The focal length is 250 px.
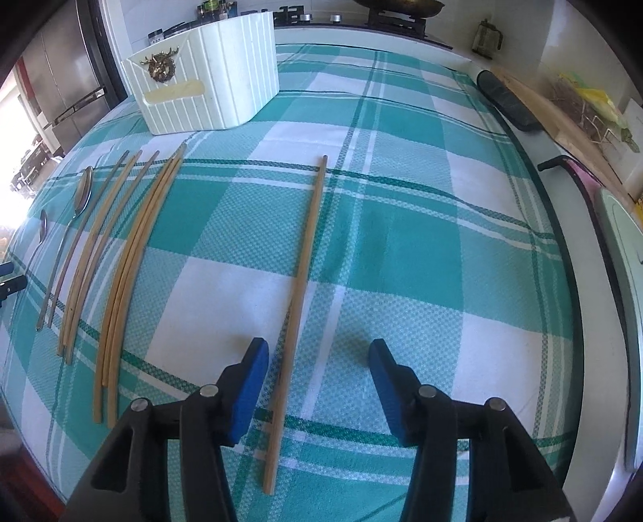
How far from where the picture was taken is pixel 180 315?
132mm

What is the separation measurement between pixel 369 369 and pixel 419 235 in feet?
0.307

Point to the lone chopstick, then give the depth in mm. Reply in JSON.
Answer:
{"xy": [299, 297], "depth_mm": 137}

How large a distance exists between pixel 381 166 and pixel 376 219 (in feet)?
0.195

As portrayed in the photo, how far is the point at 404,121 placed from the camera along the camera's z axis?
223mm

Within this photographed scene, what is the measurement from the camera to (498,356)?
116 millimetres

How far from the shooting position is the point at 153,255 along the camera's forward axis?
0.150 metres

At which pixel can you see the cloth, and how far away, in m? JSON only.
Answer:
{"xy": [402, 249], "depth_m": 0.150}

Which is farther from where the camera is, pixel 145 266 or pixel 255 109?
pixel 255 109

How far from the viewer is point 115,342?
11.8 cm

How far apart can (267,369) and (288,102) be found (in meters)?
0.286

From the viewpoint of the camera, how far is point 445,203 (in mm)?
168

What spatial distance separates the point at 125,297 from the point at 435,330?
0.200 meters

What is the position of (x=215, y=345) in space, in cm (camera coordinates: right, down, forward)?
(-5.7, 3.8, 12.5)

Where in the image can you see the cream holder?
(209, 76)

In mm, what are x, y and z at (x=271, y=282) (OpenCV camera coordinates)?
(-27, 3, 141)

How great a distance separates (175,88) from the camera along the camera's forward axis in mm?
166

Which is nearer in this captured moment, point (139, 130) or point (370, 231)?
point (370, 231)

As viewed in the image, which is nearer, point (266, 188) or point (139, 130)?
point (266, 188)

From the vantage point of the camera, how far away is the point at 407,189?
17.3cm
